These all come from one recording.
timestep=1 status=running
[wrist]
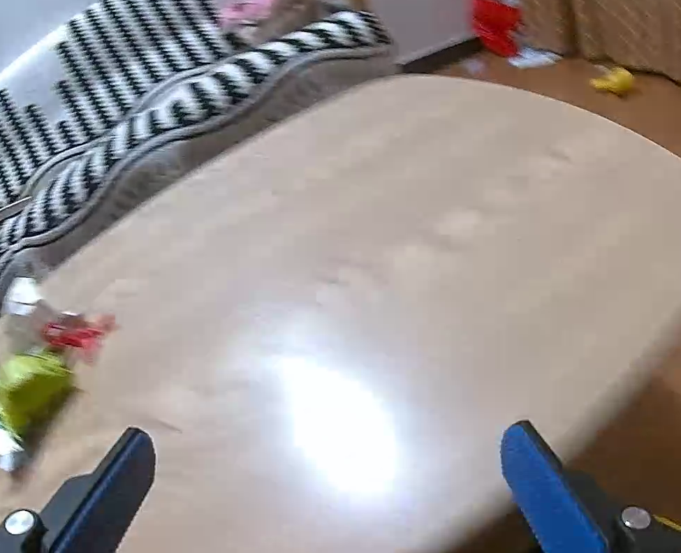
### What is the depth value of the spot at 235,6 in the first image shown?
~1133 millimetres.

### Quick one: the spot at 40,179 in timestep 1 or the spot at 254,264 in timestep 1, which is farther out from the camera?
The spot at 40,179 in timestep 1.

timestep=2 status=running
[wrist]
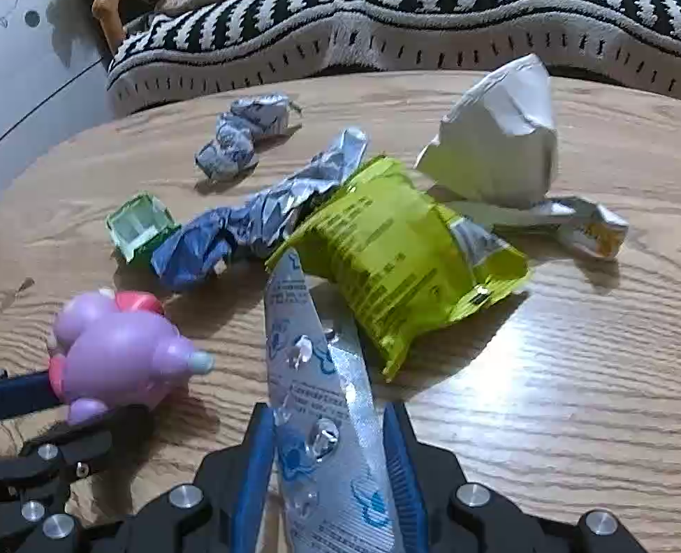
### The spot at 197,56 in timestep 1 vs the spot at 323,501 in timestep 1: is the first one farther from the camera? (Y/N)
Y.

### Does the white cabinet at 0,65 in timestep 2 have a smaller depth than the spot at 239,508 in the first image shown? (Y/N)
N.

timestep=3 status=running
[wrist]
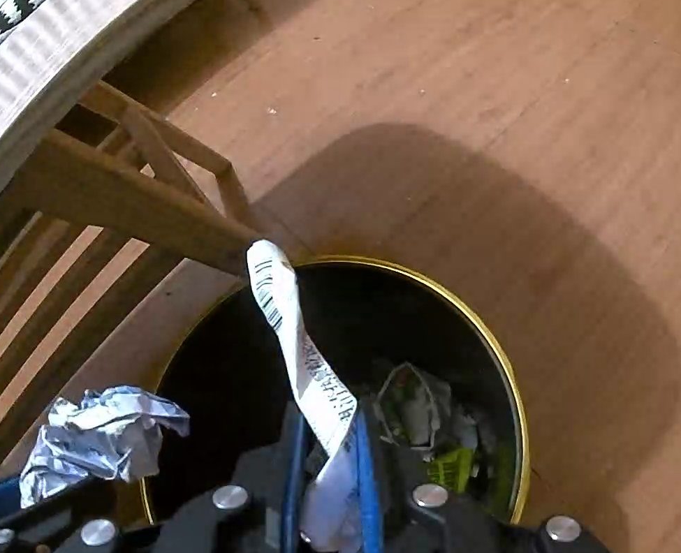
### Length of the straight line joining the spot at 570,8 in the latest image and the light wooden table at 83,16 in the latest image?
~959 millimetres.

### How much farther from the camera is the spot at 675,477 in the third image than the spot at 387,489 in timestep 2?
254 millimetres.

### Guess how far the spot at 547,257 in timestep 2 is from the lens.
~181 millimetres.

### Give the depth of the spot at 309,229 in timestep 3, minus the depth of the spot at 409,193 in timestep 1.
321 millimetres.

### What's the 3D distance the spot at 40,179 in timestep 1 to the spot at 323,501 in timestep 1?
~1415 millimetres.

